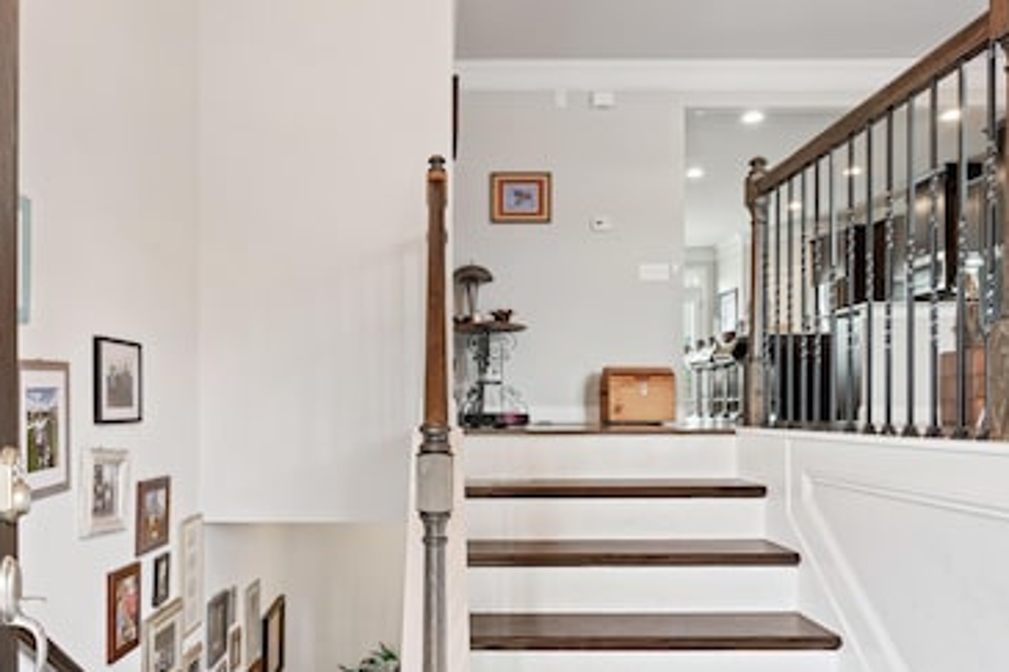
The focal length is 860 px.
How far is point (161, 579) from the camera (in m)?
2.920
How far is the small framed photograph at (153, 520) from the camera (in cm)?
289.5
